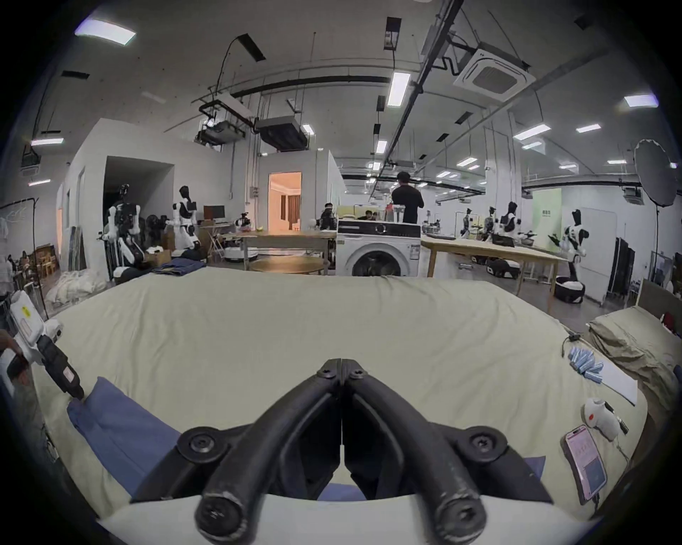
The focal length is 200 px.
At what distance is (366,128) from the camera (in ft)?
23.36

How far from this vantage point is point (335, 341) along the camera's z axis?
44.6 cm

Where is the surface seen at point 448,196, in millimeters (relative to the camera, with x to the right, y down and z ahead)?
(4334, -3062, 7036)

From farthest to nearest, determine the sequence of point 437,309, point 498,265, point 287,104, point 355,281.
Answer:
point 287,104
point 498,265
point 355,281
point 437,309

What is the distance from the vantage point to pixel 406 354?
1.296 feet

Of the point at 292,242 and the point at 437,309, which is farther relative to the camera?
the point at 292,242

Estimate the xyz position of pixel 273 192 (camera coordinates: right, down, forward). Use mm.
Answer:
(-2349, -2794, 6434)

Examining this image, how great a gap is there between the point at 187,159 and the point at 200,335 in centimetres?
568.4

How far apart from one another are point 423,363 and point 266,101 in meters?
7.57

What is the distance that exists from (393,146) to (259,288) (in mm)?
7510

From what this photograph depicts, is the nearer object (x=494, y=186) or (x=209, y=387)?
(x=209, y=387)

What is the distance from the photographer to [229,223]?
15.568 feet

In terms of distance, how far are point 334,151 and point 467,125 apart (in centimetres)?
578.7

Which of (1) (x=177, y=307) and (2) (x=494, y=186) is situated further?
(2) (x=494, y=186)

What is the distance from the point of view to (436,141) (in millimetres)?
7141

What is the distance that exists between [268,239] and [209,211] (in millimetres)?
4251

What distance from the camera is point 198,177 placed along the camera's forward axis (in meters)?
4.14

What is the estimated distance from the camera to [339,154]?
7.73 m

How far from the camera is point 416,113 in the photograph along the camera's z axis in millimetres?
5580

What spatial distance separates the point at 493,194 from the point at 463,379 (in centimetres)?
693.3

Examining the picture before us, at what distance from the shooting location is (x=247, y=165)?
515.6 cm

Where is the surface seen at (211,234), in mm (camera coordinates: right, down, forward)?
(-3011, -905, 4052)

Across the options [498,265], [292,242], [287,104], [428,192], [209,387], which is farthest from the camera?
[428,192]
